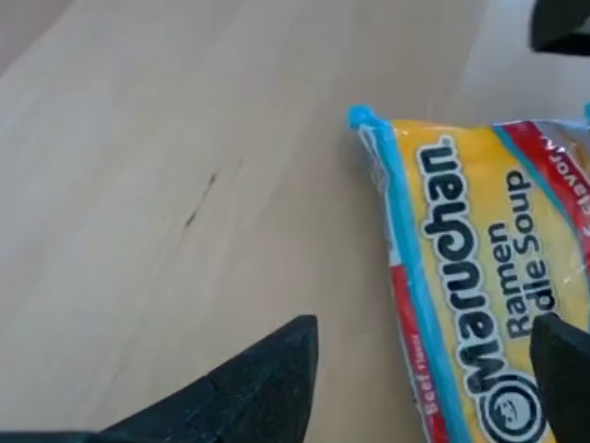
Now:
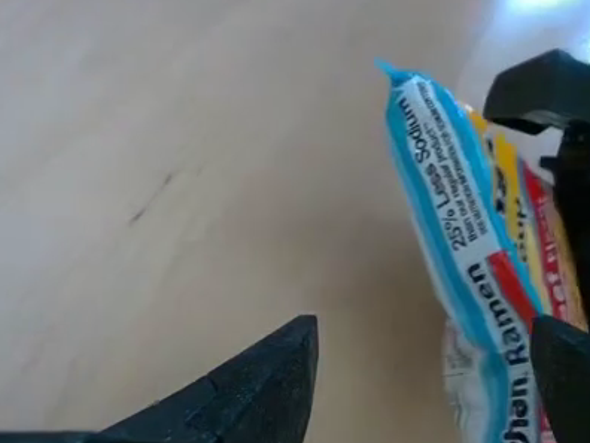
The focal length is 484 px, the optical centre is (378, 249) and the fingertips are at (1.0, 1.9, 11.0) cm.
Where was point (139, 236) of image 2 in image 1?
[193, 241]
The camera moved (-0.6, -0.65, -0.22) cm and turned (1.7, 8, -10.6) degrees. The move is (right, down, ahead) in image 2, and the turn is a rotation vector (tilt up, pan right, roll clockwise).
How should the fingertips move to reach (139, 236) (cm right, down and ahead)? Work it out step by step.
In image 1: (193, 241)
Lens distortion: small
Corrected for the turn = (193, 241) rotated by (-1.7, -8, 10.6) degrees = (115, 213)
Shift in x = 115 - 139 = -24 px
Pixels from centre = 115 - 378 = -263 px
Depth = (focal length · move right - pixels from centre · move ahead) / shift = (484 · (-0.6) - (-263) · (-0.22)) / (-24) = (-290.4 - 57.86) / (-24) = -348.26 / (-24) = 14.5 cm
Right of the camera = (x - centre x) · depth / focal length = (139 - 378) · 14.5 / 484 = -7.2 cm
Down from the camera = (y - centre y) · depth / focal length = (236 - 249) · 14.5 / 484 = -0.4 cm
Offset = (right, down, depth) - fingertips = (-7.2, -0.4, 14.5) - (1.0, 1.9, 11.0) = (-8.2, -2.3, 3.5) cm
Between the fingers? no
